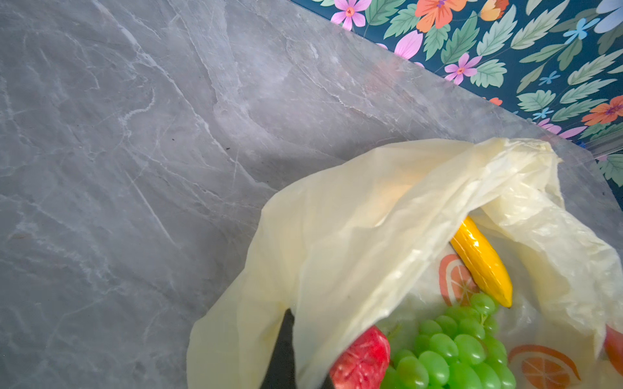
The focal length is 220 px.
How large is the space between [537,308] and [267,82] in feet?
1.102

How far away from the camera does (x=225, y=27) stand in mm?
251

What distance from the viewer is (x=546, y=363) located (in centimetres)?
17.8

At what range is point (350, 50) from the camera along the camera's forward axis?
322 millimetres

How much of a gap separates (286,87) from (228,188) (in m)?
0.136

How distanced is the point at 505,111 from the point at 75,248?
661mm

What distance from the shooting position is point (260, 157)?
0.207m

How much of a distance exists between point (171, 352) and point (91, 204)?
10.8 cm

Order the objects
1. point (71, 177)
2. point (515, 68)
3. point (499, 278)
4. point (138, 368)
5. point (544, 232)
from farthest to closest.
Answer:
1. point (515, 68)
2. point (499, 278)
3. point (544, 232)
4. point (71, 177)
5. point (138, 368)

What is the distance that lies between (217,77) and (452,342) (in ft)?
0.987

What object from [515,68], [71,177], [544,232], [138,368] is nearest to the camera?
[138,368]

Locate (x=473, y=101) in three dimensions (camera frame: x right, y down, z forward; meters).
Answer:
(0.324, -0.165, 0.404)

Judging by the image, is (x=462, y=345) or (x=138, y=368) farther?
(x=462, y=345)

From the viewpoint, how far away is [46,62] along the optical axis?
0.562 feet

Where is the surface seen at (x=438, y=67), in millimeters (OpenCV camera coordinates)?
(266, -232, 416)

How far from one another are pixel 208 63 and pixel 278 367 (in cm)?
25.3

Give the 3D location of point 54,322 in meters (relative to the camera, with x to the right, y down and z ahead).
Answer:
(-0.140, 0.067, 0.124)

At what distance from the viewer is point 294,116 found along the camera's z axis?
0.785 feet

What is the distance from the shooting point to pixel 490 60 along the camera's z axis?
0.400 meters

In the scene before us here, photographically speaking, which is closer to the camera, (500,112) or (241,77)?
(241,77)

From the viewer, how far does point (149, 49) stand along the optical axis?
0.678 feet

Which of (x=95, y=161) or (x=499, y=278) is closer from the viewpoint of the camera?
(x=95, y=161)

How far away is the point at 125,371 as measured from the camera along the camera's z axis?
0.127 metres
